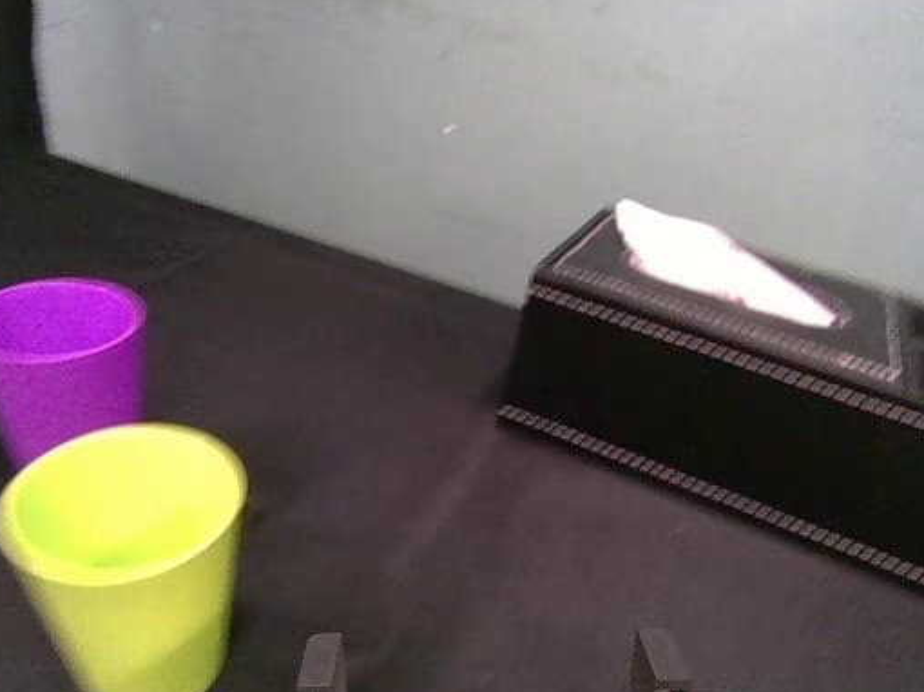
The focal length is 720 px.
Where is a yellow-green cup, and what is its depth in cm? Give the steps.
Location: (116, 526)
Edges: (82, 436), (215, 675)
Apparent size = √((215 - 82)² + (675 - 436)²) = 274 px
True size ≈ 9.1 cm
Distance = focal length · true size / apparent size = 720 · 9.1 / 274 = 23.9 cm
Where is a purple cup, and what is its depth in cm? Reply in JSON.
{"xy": [71, 326], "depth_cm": 30.9}
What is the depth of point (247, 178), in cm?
89.6
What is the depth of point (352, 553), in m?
0.31
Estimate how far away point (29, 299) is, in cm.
29.6
